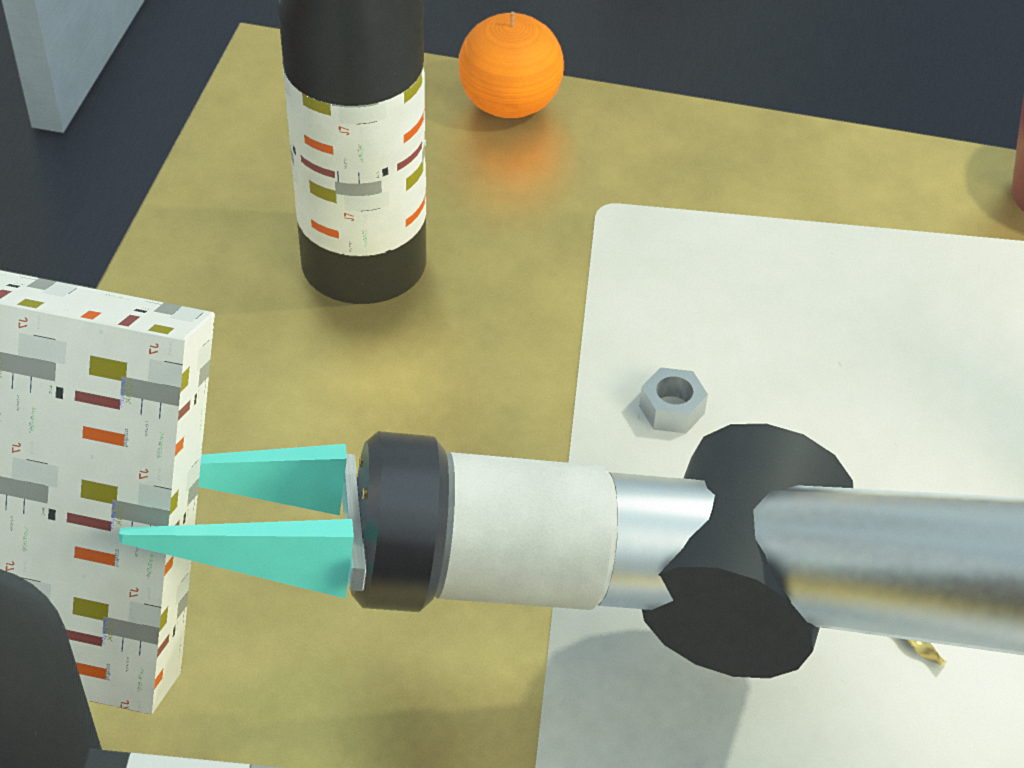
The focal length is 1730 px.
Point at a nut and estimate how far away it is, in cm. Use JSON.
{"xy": [673, 387], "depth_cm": 97.2}
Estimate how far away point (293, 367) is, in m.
0.986
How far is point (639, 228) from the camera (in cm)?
106.8
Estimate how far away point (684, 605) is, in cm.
76.8
